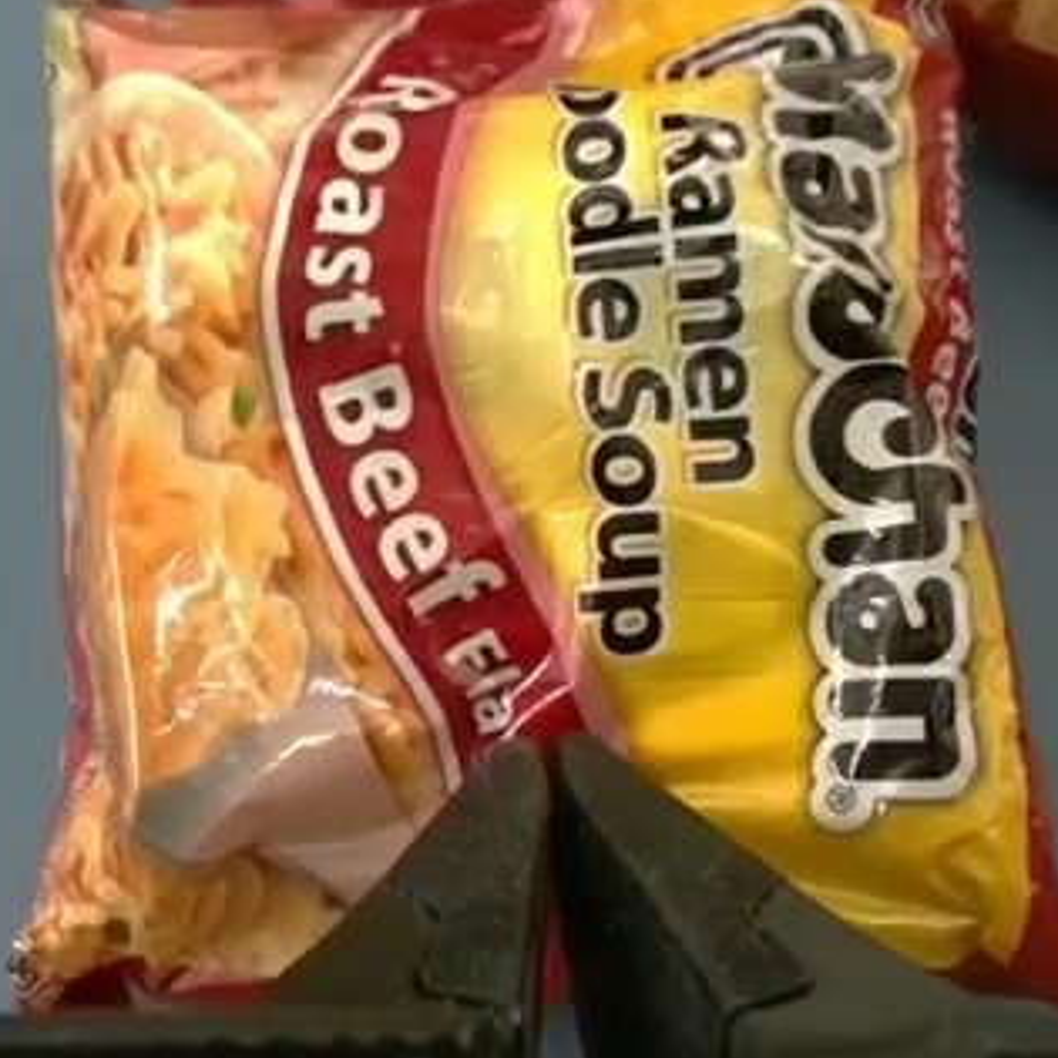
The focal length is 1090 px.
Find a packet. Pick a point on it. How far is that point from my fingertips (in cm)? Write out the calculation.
Where the fingertips would meet: pixel (550, 788), depth ≈ 11.0 cm
Packet: pixel (512, 283), depth ≈ 10.8 cm
Ahead = object depth − fingertip depth = 10.8 − 11.0 = -0.2 cm
Right of the fingertips ≈ -0.4 cm
Down from the fingertips ≈ -5.0 cm
Total distance = √(ahead² + right² + down²) = √((-0.2)² + (-0.4)² + (-5.0)²) = 5.0 cm
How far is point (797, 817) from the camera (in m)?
0.099
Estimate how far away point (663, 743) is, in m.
0.102
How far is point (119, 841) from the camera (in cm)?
10.5
